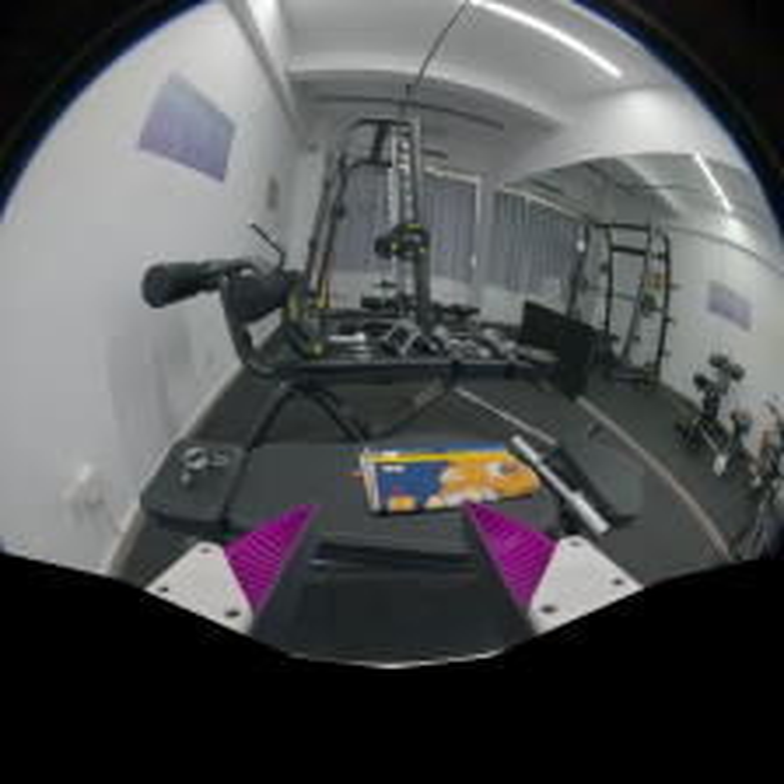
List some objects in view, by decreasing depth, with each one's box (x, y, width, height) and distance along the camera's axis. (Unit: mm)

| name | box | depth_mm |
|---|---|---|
| gray curtain | [486, 192, 95, 109] | 4640 |
| gray curtain | [332, 168, 144, 112] | 4276 |
| black weight plate | [284, 290, 42, 67] | 1019 |
| silver metal bar | [511, 438, 98, 98] | 810 |
| folded colorful towel | [360, 441, 179, 73] | 627 |
| black weight bench | [140, 434, 420, 136] | 585 |

